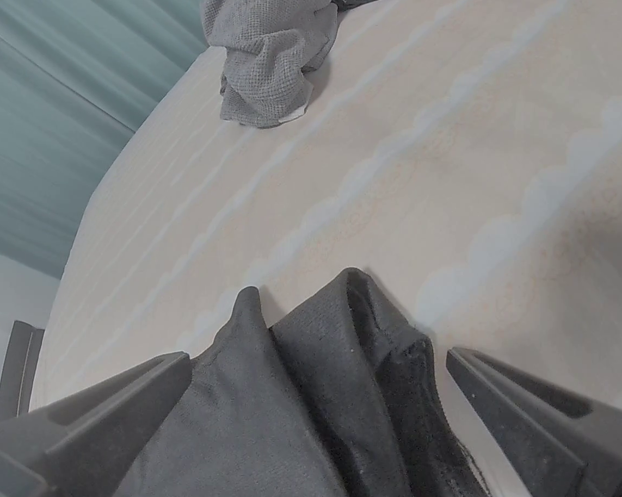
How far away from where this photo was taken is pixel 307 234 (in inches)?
6.36

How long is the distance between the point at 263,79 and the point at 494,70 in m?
0.164

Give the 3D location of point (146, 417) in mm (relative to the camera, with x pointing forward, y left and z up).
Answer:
(67, 46, -49)

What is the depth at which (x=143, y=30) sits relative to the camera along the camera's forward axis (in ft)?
3.090

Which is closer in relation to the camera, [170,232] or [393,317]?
[393,317]

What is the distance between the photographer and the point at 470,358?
0.080 meters

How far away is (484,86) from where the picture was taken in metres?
0.122

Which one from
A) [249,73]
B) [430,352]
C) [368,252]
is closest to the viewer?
[430,352]

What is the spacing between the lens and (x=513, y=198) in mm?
98

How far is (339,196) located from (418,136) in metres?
0.055

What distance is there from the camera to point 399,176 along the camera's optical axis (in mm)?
137

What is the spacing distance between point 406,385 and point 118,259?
451mm

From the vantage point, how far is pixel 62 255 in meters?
1.814

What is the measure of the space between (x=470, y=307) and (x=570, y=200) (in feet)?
0.189

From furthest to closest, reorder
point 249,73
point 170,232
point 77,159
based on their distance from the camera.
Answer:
point 77,159 → point 170,232 → point 249,73

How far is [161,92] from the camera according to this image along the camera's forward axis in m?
1.186

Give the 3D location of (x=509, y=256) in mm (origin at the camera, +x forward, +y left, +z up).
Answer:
(93, -75, -5)

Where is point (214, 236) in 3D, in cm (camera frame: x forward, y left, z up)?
(22.4, 8.0, 0.9)

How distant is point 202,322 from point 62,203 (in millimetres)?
2074

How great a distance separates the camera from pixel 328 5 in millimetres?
246

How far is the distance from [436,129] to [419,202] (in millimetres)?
45

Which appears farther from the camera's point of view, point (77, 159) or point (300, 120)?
point (77, 159)

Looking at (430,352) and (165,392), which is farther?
(430,352)
